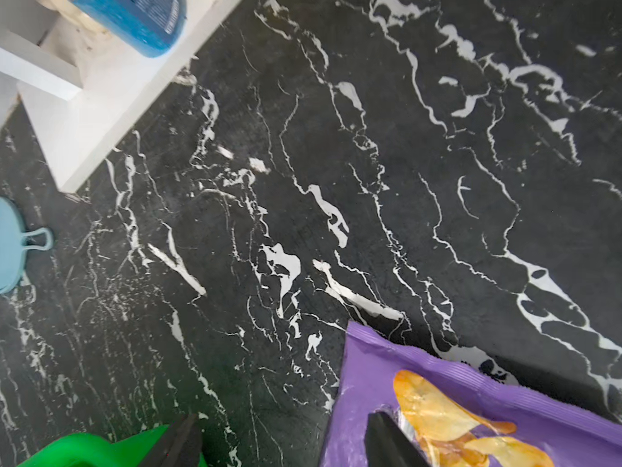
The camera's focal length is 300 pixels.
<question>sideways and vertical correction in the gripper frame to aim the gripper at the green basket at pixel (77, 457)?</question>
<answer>Left: 14.5cm, down: 12.5cm</answer>
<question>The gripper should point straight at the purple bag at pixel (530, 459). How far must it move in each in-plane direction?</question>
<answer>Right: 13.5cm, down: 8.0cm</answer>
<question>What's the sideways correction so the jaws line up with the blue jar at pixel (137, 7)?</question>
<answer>Left: 11.3cm</answer>
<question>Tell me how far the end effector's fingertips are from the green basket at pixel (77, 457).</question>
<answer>20.2cm</answer>
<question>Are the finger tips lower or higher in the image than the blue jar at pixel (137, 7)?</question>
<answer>Lower</answer>
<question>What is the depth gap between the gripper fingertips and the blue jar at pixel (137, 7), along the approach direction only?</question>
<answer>22.1cm</answer>
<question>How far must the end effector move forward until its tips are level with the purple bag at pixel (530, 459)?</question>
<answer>4.1cm</answer>
